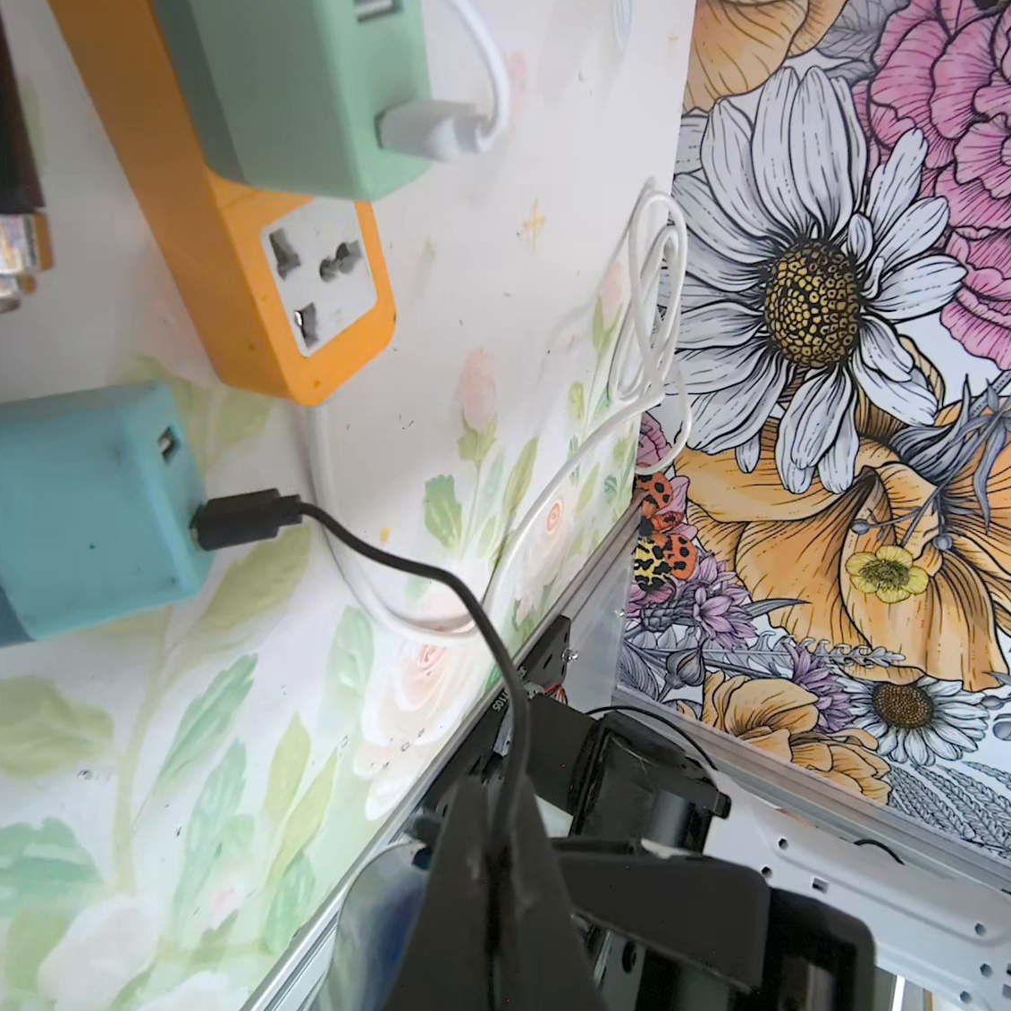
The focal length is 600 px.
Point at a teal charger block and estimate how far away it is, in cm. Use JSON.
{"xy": [292, 35], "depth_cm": 10.0}
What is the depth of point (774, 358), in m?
0.57
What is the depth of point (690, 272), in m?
0.58
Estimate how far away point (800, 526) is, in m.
0.61
